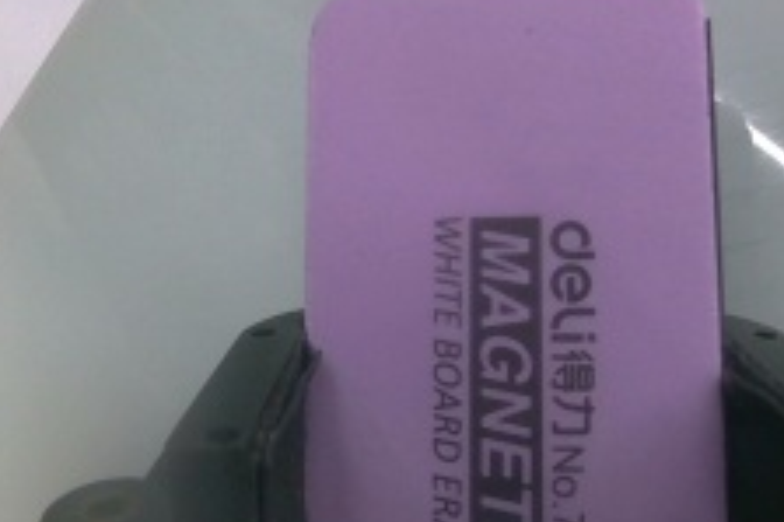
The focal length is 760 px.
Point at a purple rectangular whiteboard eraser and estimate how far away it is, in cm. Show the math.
Location: (516, 457)
Opposite edges: (323, 352), (719, 352)
Size in the image = 719 - 323 = 396 px
True size: about 4.5 cm
Distance from the camera = focal length * true size / size in the image = 760 * 4.5 / 396 = 8.6 cm
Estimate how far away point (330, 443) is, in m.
0.089
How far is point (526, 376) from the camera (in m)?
0.085
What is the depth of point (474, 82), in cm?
8.8
